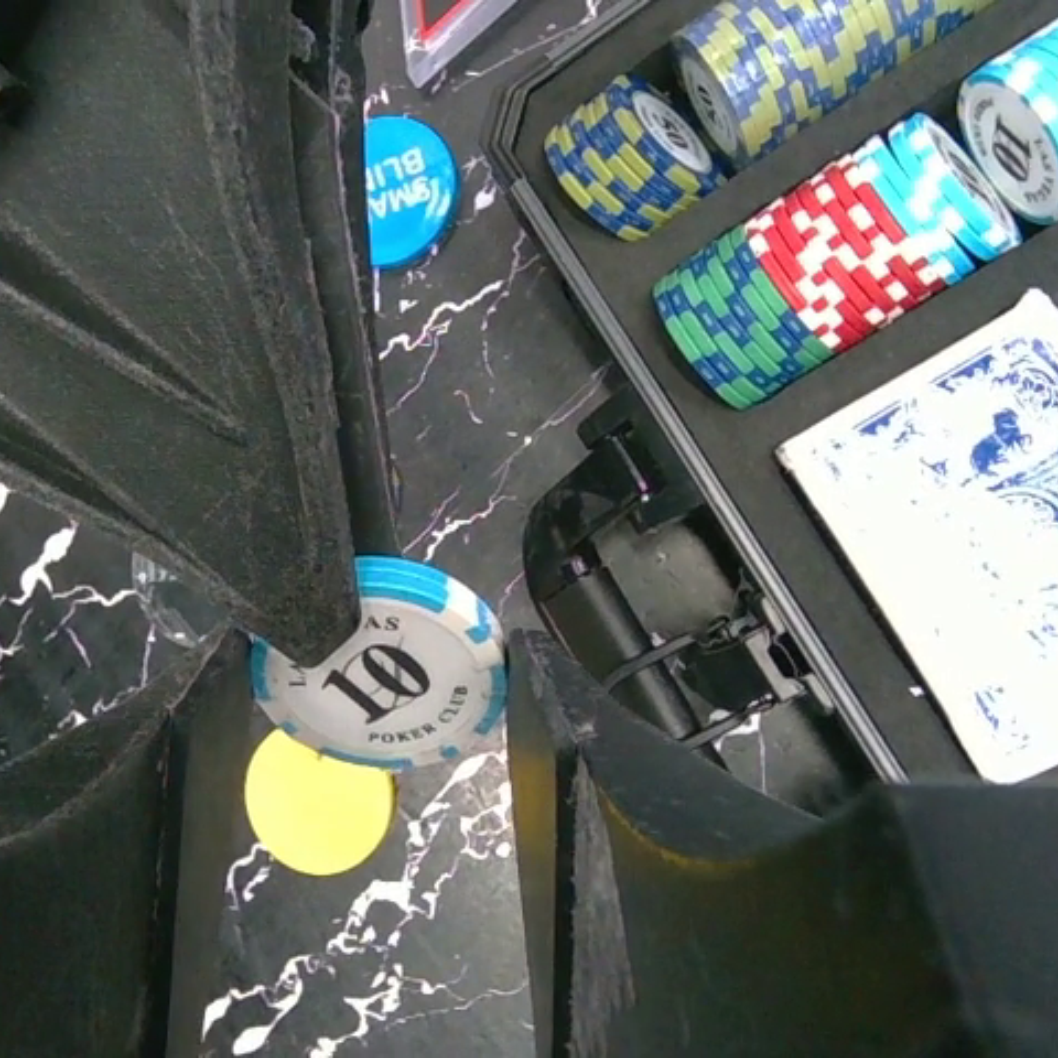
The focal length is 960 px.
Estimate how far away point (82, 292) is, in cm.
11.2
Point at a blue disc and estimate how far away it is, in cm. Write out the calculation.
Pixel: (408, 155)
Edges: (412, 120), (412, 261)
Apparent span = 261 - 120 = 141 px
Physical span ≈ 4.6 cm
Depth = focal length · physical span / apparent span = 960 · 4.6 / 141 = 31.3 cm
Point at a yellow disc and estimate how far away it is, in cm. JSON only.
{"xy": [318, 799], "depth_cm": 30.9}
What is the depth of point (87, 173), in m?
0.105
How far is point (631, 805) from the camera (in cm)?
7.6
